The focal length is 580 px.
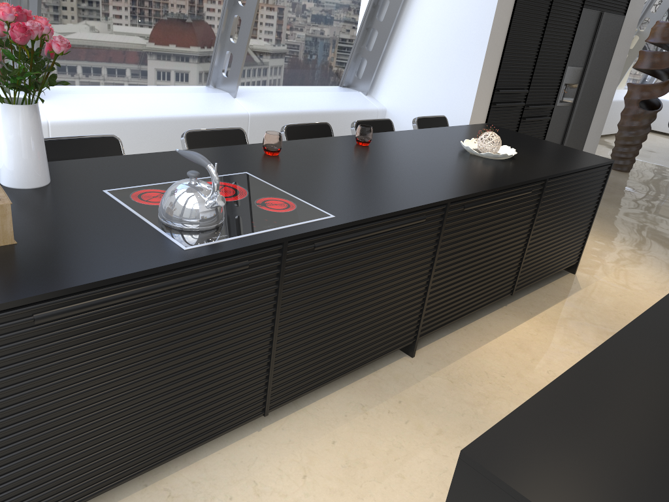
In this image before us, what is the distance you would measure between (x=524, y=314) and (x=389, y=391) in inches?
50.5

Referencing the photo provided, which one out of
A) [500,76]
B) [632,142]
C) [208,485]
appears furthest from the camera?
[632,142]

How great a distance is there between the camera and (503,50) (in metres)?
5.02

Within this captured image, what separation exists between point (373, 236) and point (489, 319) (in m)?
1.41

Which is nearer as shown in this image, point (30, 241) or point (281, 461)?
point (30, 241)

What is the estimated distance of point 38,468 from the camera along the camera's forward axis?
162 centimetres

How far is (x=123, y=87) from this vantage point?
442cm

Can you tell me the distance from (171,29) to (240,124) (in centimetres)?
86

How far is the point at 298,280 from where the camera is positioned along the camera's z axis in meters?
2.08

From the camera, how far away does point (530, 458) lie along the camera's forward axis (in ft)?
3.70

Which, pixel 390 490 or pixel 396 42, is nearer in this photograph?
pixel 390 490

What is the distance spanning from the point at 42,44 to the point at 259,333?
127cm

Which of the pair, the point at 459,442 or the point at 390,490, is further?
the point at 459,442

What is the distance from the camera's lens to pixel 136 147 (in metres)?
4.13

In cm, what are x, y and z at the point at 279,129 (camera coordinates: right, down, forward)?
(-47, -104, 495)

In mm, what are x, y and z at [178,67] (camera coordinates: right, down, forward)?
(-1247, -1466, 4636)

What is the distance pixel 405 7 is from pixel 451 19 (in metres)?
0.55

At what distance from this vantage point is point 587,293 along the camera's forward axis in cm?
394

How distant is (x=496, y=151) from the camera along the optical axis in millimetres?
3474

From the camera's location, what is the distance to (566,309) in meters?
3.67

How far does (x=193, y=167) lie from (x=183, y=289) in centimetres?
92

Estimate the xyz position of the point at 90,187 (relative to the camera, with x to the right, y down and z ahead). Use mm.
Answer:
(-890, -232, 2113)

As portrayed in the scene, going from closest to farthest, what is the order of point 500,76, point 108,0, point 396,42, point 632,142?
point 108,0
point 500,76
point 396,42
point 632,142
